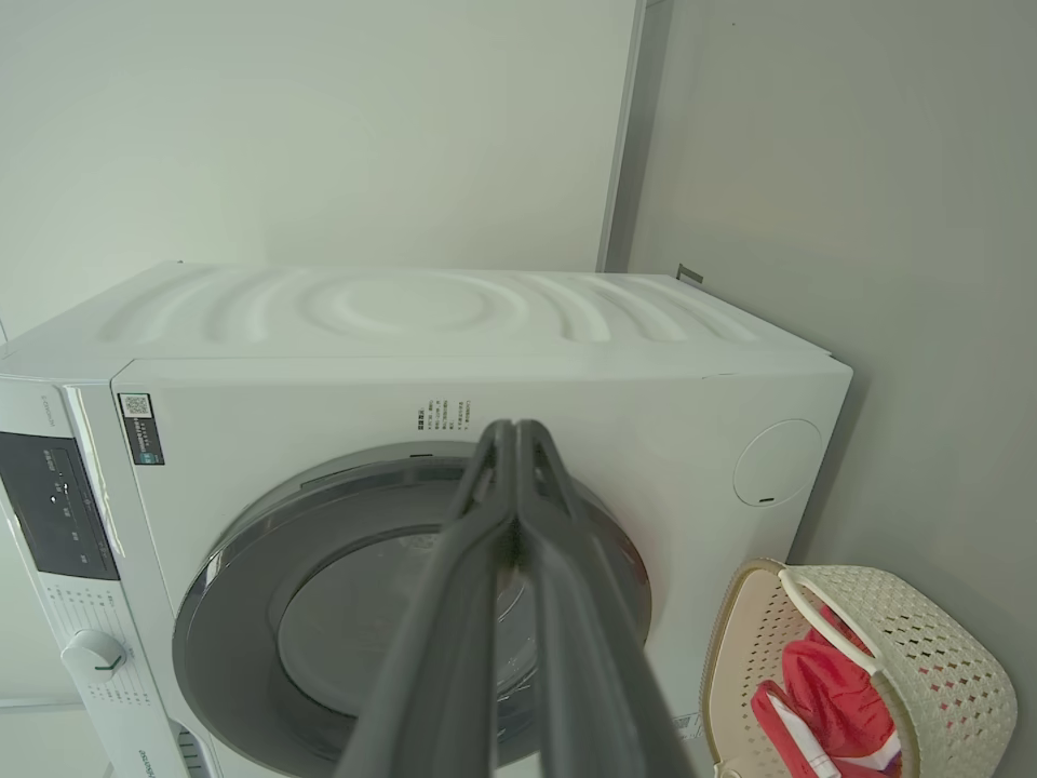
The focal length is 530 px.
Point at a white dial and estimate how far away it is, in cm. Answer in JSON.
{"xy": [95, 655], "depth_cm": 42.9}
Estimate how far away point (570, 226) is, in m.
0.93
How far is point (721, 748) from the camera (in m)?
0.53
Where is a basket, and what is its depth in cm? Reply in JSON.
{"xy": [941, 679], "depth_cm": 33.8}
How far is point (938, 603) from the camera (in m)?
0.41
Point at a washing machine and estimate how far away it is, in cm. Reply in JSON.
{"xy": [230, 419], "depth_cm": 36.5}
